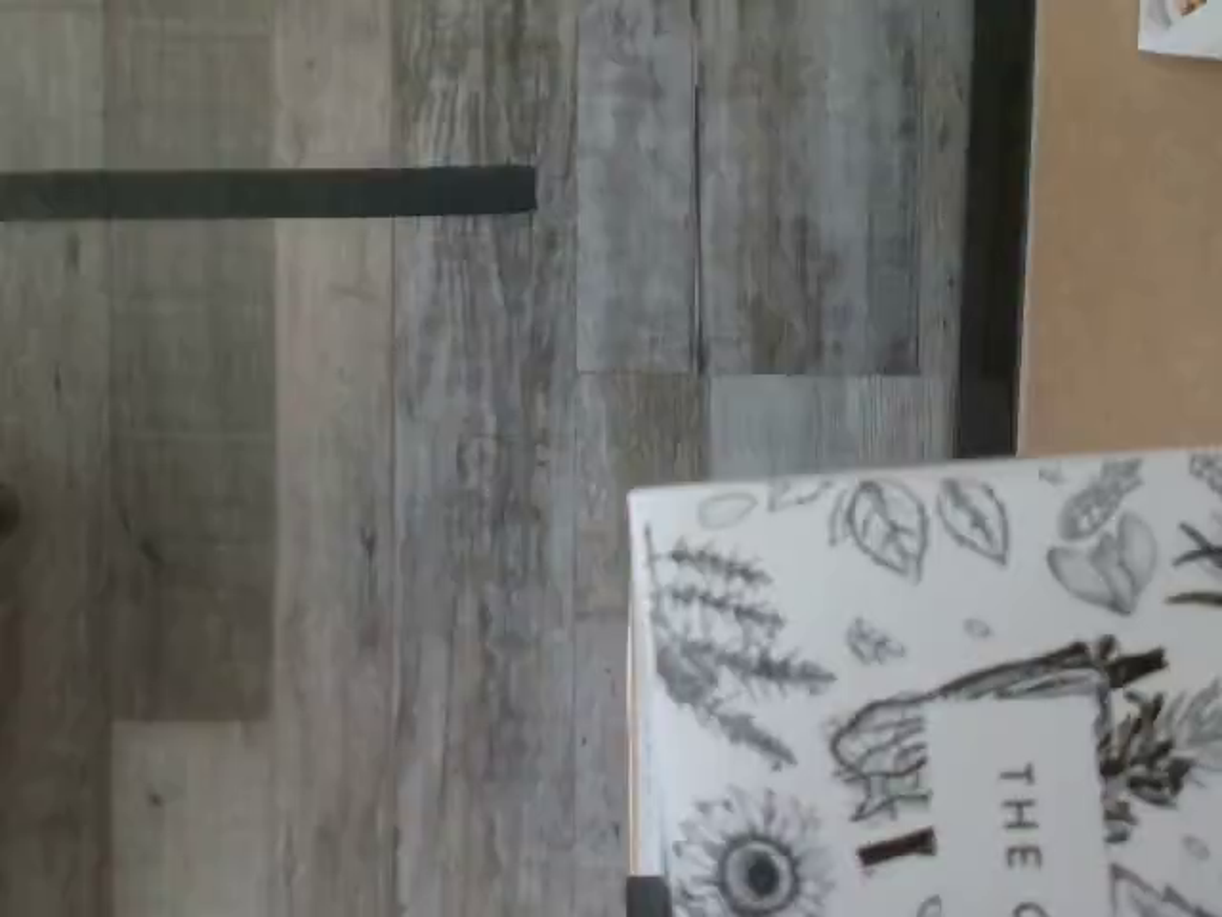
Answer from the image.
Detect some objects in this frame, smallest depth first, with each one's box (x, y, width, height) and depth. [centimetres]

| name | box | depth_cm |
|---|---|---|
| brown cardboard box | [1020, 0, 202, 455] | 37.9 |
| black tape strip | [0, 166, 537, 56] | 45.0 |

